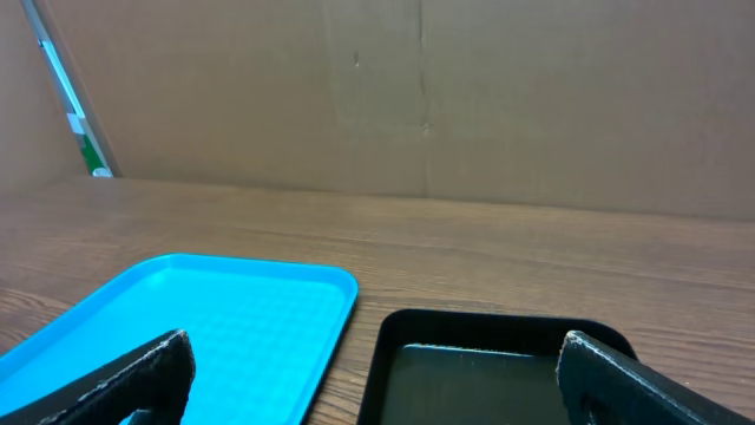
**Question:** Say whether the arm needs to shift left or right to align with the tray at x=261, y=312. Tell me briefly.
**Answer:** Left, as far as I can tell.

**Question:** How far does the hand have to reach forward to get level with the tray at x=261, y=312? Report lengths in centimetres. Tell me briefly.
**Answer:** Close to 24.8 cm.

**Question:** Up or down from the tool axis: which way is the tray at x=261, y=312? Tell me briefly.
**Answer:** Go down.

